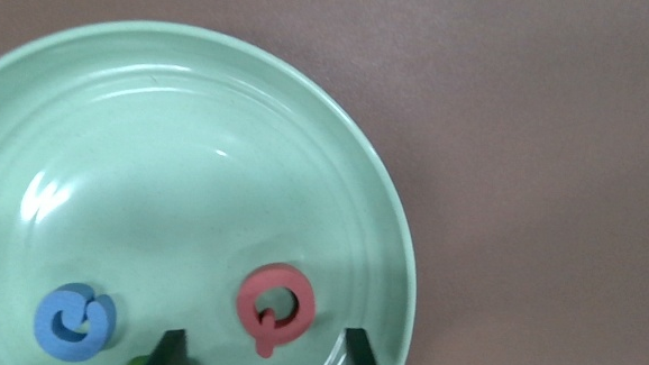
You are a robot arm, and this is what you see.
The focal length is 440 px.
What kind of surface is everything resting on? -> A plain brown surface.
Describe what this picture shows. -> A gripper's dark tips reach in over a shiny pale green plate that holds a red letter Q and a blue curled piece, with a bit of something green at the bottom edge.
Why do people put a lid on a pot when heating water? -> A lid keeps heat and steam in, so the water boils faster.
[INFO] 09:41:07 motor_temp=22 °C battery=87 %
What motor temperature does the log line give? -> The log line gives a motor temperature of 22 °C.
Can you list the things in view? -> There is a pale green plate, a red letter Q, a blue curled letter-like piece, a bit of something green, and two dark gripper tips at the bottom edge.
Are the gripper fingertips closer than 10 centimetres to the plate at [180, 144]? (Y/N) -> Y
